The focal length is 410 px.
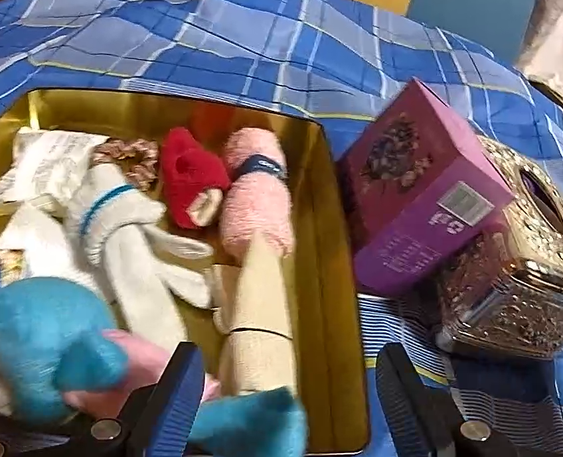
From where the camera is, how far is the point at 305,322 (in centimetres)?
25.9

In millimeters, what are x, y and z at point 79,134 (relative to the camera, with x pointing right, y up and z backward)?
(-171, 80, -310)

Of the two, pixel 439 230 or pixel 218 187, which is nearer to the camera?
pixel 439 230

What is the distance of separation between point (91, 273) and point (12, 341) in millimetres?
105

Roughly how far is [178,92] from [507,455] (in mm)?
452

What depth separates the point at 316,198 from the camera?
31.5 centimetres

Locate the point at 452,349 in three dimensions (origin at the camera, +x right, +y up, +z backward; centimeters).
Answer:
(12.1, -8.5, -26.2)

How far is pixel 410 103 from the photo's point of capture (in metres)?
0.262

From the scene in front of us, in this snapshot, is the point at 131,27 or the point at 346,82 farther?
the point at 346,82

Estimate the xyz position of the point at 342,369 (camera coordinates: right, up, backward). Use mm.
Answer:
(32, -73, -201)

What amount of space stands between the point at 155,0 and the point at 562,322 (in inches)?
29.37

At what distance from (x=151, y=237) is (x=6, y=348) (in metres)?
0.118

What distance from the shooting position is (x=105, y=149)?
30.1 centimetres

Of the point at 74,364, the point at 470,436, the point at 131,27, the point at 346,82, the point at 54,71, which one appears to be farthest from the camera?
the point at 346,82

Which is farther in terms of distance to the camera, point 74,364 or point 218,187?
point 218,187

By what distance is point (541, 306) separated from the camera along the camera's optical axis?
22.3cm

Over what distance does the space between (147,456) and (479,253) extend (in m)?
0.232

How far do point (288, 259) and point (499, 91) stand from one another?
63.5 cm

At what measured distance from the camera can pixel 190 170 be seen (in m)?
0.289

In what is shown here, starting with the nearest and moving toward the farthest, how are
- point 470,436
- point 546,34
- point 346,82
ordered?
point 470,436 → point 346,82 → point 546,34

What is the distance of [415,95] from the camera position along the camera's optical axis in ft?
0.855

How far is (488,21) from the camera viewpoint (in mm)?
932

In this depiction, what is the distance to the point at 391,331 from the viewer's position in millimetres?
263
